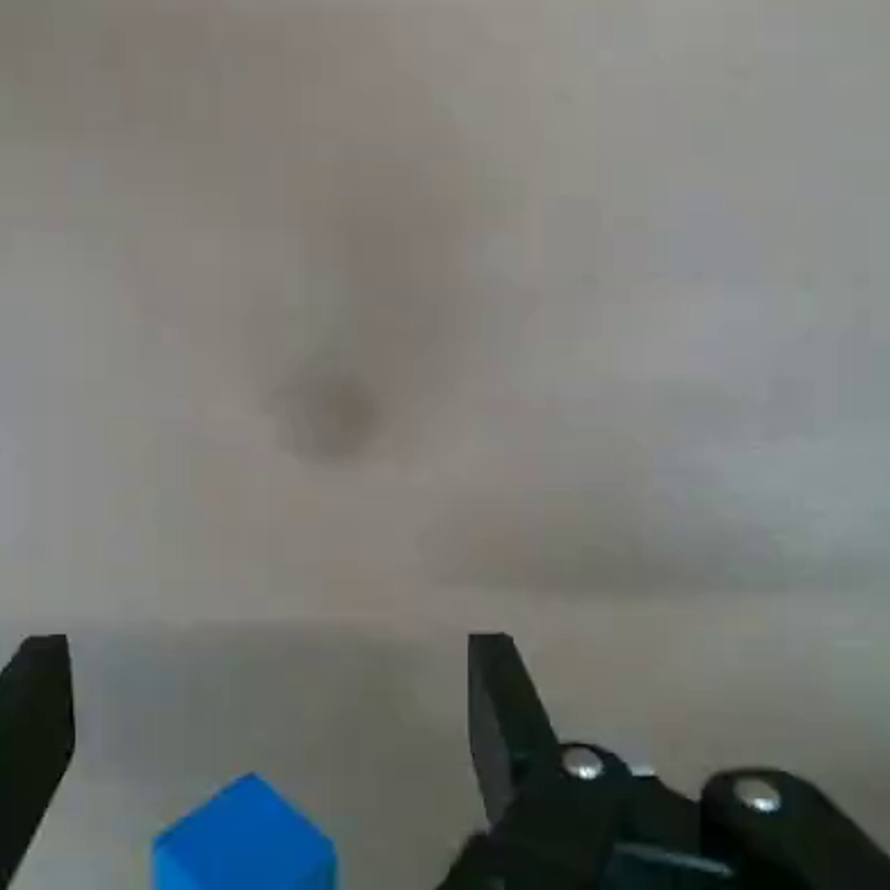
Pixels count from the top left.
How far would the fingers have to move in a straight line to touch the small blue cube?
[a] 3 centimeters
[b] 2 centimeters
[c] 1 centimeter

[a] 3 centimeters

